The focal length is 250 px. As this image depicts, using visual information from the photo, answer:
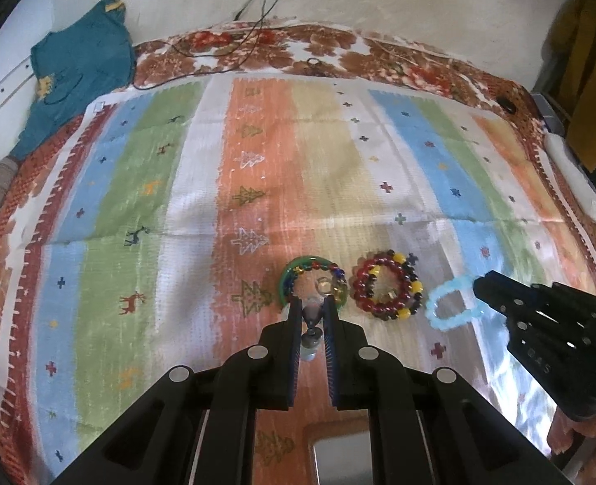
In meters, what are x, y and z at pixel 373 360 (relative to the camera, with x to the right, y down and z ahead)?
(0.024, 0.038, 0.073)

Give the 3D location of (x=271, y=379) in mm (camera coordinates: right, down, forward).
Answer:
(-9, 43, 71)

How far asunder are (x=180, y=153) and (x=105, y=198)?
0.137 metres

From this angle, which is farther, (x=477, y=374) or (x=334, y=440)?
(x=477, y=374)

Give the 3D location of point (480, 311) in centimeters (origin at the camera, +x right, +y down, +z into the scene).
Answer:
(23.7, 9.1, 25.8)

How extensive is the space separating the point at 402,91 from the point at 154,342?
0.736 meters

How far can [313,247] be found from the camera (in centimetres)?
28.8

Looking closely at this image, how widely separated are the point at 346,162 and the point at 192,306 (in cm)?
28.6

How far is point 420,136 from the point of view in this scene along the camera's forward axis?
1.416 ft

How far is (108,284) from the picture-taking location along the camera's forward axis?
9.19 inches

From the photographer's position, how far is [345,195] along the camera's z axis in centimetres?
32.7

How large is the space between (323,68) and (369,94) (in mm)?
155

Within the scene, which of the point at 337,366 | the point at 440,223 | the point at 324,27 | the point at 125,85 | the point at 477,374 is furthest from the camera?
the point at 324,27

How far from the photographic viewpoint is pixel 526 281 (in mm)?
286

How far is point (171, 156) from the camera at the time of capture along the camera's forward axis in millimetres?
338

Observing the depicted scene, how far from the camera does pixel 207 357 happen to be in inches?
8.34

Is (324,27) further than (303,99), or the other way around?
(324,27)

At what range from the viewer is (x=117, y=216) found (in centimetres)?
27.8

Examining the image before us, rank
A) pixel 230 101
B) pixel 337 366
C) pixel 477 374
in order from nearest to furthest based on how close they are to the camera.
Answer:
1. pixel 337 366
2. pixel 477 374
3. pixel 230 101

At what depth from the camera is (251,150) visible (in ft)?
1.171

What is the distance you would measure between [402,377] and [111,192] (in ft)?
1.336

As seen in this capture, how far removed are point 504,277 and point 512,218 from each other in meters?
0.327
